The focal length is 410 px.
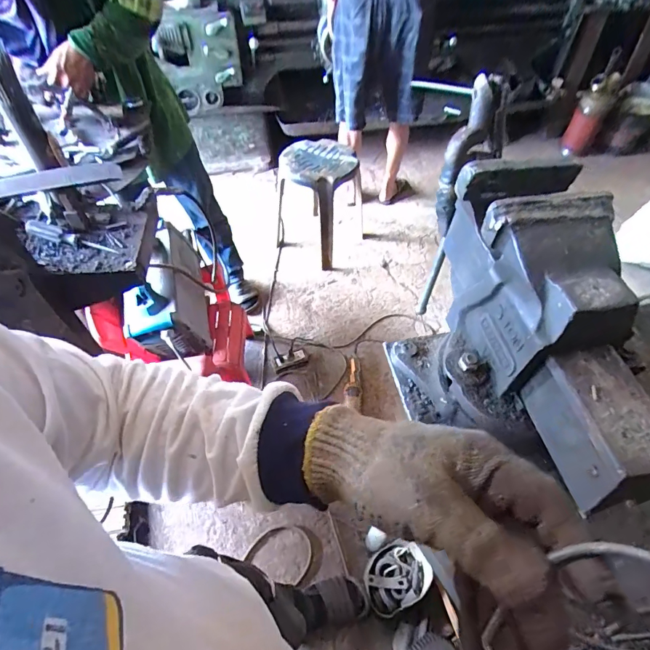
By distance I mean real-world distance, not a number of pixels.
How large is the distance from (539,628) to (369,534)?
1.036 meters

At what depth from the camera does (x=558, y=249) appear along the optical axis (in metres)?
0.359

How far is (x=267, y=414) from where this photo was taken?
0.874 feet

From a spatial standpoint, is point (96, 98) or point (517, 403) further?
point (96, 98)

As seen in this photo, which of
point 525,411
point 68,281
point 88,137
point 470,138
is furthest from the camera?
point 88,137

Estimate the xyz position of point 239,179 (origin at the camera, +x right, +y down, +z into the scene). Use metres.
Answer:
(-0.503, -0.854, 2.423)

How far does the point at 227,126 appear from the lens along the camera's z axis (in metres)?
2.187

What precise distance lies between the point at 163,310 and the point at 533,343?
975mm

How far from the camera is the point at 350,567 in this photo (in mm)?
1125

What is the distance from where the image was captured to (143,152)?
3.004 feet

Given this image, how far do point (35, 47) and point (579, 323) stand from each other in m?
1.114

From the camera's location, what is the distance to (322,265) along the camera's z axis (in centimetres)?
189.9

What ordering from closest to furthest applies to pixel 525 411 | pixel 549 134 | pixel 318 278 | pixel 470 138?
1. pixel 525 411
2. pixel 470 138
3. pixel 318 278
4. pixel 549 134

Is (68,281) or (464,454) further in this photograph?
(68,281)

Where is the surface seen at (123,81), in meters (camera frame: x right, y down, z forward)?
(-0.502, -0.607, 1.027)

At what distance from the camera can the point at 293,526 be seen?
1.220m

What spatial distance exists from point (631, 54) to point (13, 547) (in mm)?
2971

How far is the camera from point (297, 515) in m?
1.239

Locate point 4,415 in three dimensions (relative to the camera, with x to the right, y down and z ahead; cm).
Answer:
(-14.1, 4.0, 18.1)

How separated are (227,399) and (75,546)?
12.7cm

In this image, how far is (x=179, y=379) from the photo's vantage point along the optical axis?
310mm

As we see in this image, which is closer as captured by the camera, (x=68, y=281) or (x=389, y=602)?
(x=68, y=281)

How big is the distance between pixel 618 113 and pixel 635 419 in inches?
102.36
